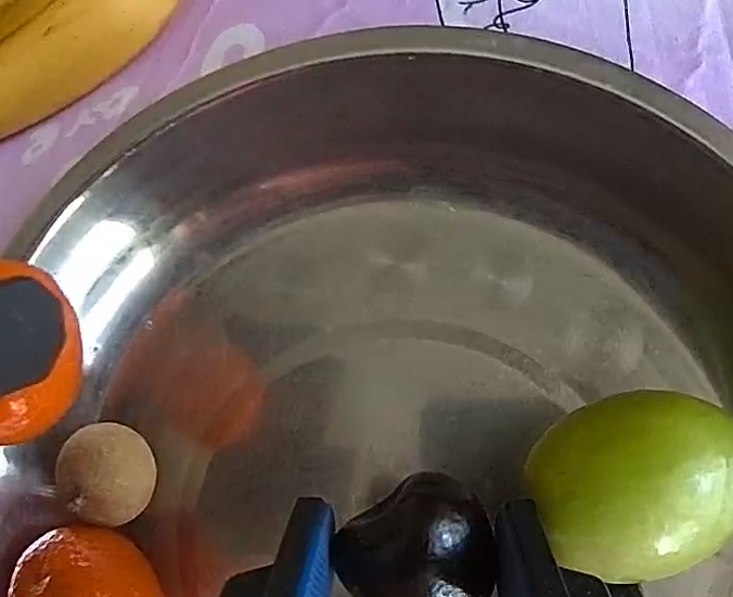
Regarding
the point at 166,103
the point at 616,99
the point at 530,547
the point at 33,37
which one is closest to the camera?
the point at 530,547

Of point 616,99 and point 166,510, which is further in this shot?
point 166,510

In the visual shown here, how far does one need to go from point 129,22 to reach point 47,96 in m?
0.04

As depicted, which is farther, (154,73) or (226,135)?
(154,73)

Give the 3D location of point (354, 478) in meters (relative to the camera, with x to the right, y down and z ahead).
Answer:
(-0.003, 0.043, 0.155)

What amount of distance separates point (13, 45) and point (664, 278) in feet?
0.68

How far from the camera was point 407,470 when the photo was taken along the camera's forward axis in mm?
153

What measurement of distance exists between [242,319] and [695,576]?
12.9 centimetres

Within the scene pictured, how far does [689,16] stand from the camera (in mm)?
165

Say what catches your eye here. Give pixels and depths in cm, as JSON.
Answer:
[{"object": "longan", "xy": [105, 473], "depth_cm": 14.8}, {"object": "plum", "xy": [645, 486], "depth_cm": 11.1}]

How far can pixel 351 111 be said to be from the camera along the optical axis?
15.3cm

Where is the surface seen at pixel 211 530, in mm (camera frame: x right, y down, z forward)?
(-40, 58, 160)

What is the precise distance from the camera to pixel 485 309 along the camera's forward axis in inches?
6.20

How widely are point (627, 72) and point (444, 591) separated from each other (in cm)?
11.0

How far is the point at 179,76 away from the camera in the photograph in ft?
0.64

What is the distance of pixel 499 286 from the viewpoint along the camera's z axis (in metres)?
0.16

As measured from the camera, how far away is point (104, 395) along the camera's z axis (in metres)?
0.17

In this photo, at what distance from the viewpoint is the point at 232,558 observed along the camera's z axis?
15.7 cm
